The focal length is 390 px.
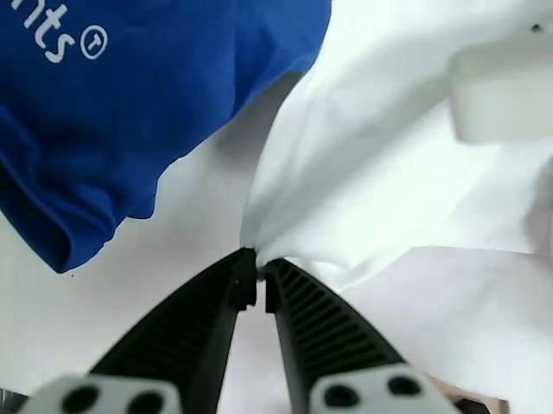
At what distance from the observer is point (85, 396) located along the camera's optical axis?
0.236 ft

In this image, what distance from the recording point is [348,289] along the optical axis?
209 millimetres

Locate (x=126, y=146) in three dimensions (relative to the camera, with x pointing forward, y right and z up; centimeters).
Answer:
(15.0, -5.8, 2.3)

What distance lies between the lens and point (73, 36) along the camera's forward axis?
144 millimetres

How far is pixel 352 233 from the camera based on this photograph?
164 millimetres

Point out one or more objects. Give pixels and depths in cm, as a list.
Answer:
- white shirt (389, 165): 16.2 cm
- blue shirt (130, 96): 14.2 cm

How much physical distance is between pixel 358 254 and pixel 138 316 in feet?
0.439

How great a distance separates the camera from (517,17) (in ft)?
0.520

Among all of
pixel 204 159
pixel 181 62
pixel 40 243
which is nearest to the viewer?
pixel 181 62

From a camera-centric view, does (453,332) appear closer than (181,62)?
No

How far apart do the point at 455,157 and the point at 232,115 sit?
0.098 m

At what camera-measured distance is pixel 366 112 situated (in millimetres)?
166

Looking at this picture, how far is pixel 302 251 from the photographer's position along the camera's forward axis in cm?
15.3

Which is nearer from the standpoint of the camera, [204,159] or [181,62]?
[181,62]

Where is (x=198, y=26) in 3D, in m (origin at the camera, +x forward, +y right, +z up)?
(0.127, -0.026, 0.058)

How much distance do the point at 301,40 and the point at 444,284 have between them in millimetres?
145

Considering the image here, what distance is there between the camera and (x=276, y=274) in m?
0.124

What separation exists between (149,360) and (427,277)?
0.524 feet
